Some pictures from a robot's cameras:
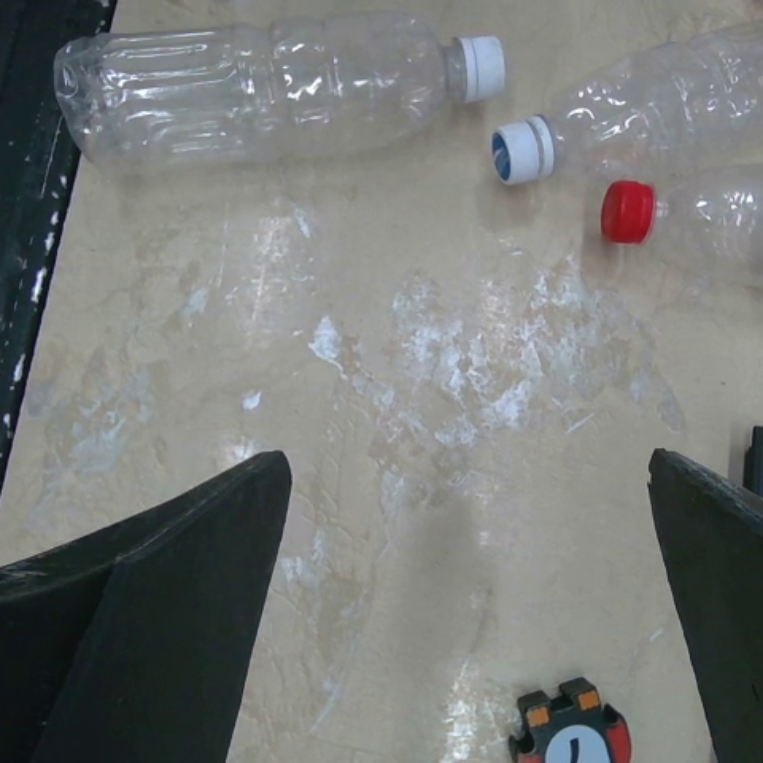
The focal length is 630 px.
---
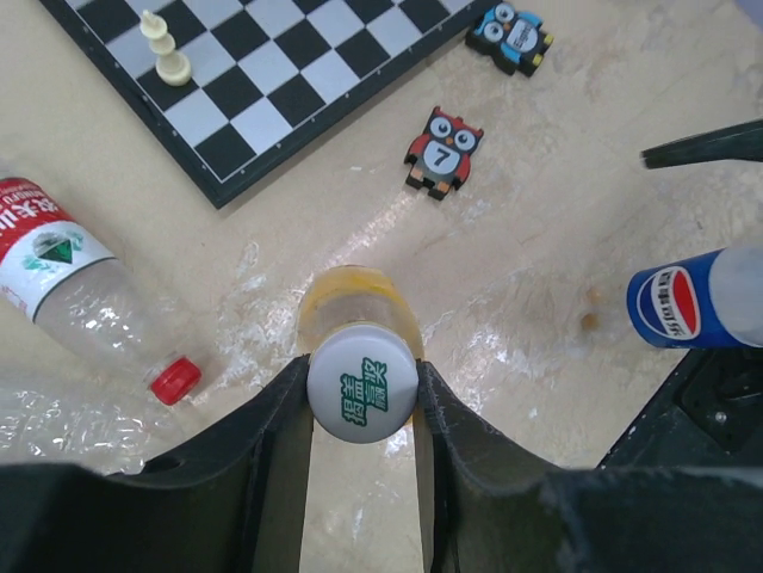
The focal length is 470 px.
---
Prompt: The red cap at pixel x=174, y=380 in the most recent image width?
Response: 0.9 in

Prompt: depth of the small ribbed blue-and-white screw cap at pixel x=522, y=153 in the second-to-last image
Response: 12.4 in

